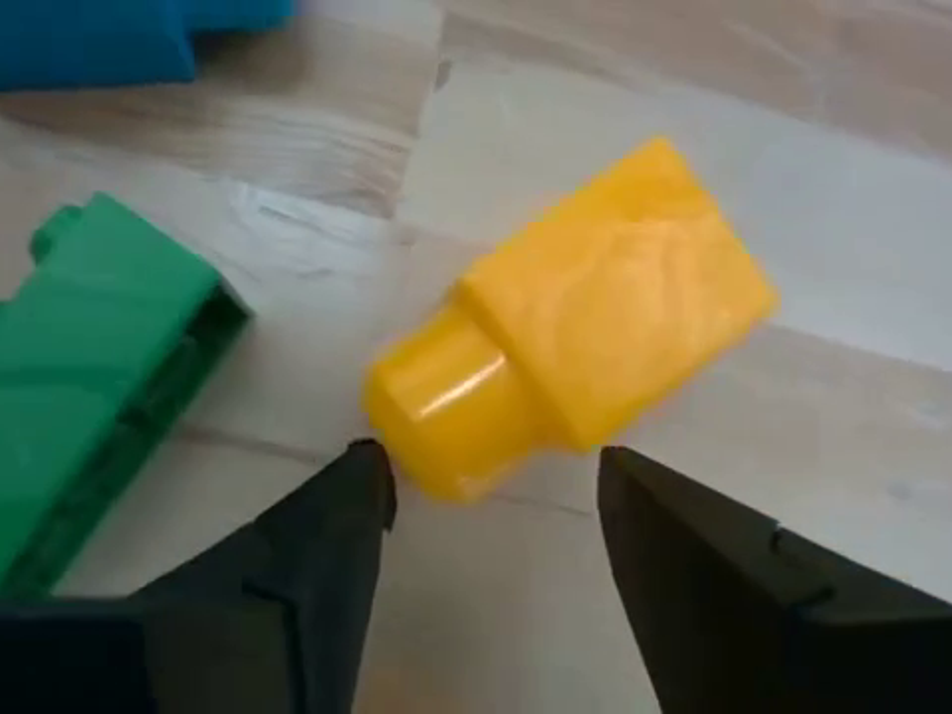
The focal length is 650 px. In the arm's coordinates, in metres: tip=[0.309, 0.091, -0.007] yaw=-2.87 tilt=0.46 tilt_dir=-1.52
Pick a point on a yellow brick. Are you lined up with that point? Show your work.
Yellow brick: pixel (572, 348)
Spot straight below the gripper: (494, 469)
Gap right in the image ≈ 0.007 m
Gap up in the image ≈ 0.019 m
Image right, in the arm's axes = (cos(yaw), sin(yaw)) = (cos(-2.87), sin(-2.87)) = (-0.963, -0.268)
Image up, in the arm's axes = (-sin(yaw), cos(yaw)) = (0.268, -0.963)
Move = gap right × image right + gap up × image up = 0.007 × (-0.963, -0.268) + 0.019 × (0.268, -0.963) = (-0.002, -0.020) m
New position = tip + move = (0.309, 0.091) + (-0.002, -0.020) = (0.307, 0.071) m
Length of the move = √((-0.002)² + (-0.020)²) = 0.02010 m
Lined up (within 0.02 m)? 0.02010 ≥ 0.02, so no
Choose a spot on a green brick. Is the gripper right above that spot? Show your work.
Green brick: pixel (16, 437)
Spot straight below the gripper: (494, 469)
Gap right in the image ≈ -0.065 m
Gap up in the image ≈ 0.007 m
Image right, in the arm's axes = (cos(yaw), sin(yaw)) = (cos(-2.87), sin(-2.87)) = (-0.963, -0.268)
Image up, in the arm's axes = (-sin(yaw), cos(yaw)) = (0.268, -0.963)
Move = gap right × image right + gap up × image up = -0.065 × (-0.963, -0.268) + 0.007 × (0.268, -0.963) = (0.064, 0.011) m
New position = tip + move = (0.309, 0.091) + (0.064, 0.011) = (0.373, 0.102) m
Length of the move = √(0.064² + 0.011²) = 0.065 m
Lined up (within 0.02 m)? 0.065 ≥ 0.02, so no
